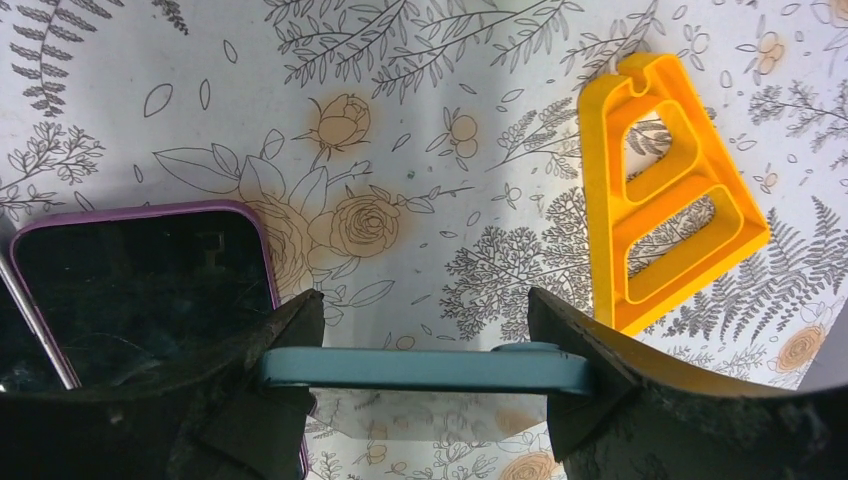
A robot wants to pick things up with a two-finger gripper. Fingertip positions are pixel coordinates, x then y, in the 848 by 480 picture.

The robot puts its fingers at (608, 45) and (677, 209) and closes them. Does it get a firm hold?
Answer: Yes

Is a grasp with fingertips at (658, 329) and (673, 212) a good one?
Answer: Yes

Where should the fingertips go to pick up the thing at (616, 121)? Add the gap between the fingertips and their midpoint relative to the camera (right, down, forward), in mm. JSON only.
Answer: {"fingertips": [[577, 217], [740, 163]], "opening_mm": 89, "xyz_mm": [108, -26, 197]}

